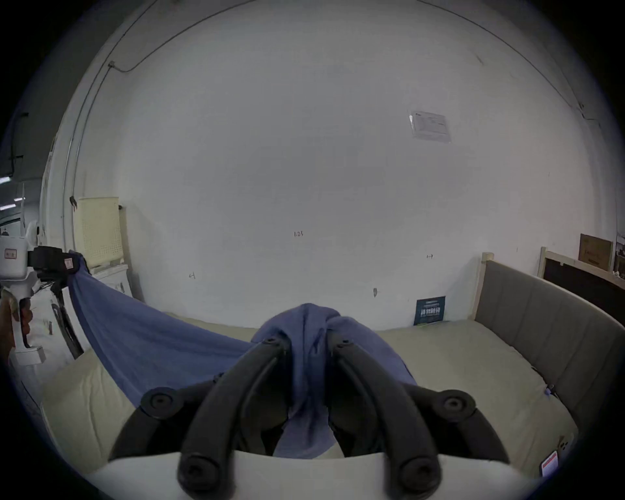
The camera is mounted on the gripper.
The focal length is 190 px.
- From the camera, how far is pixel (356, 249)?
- 0.782 m.
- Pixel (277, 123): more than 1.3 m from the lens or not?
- No.
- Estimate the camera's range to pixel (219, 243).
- 0.835 m.
